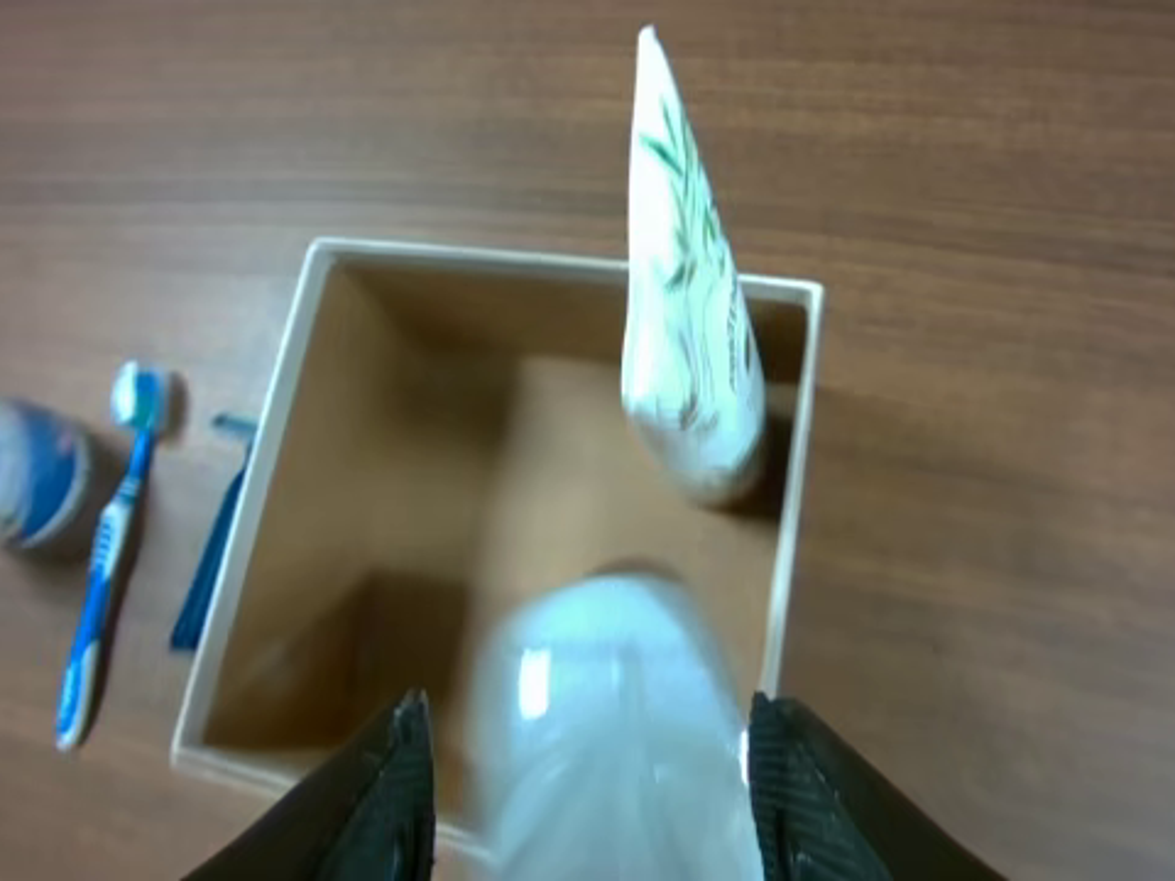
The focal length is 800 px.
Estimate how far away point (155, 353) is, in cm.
42.1
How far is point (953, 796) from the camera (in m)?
0.299
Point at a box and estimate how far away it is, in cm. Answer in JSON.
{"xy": [454, 485], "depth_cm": 36.8}
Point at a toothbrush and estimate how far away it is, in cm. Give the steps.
Location: (138, 402)
Edges: (82, 741), (146, 364)
Size in pixels = √((146 − 82)² + (741 − 364)²) = 382 px
Real size ≈ 18.4 cm
Depth = focal length × real size / size in pixels = 800 × 18.4 / 382 = 38.5 cm
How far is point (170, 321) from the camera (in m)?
0.424
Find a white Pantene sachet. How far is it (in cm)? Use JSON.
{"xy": [693, 387], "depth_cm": 18.2}
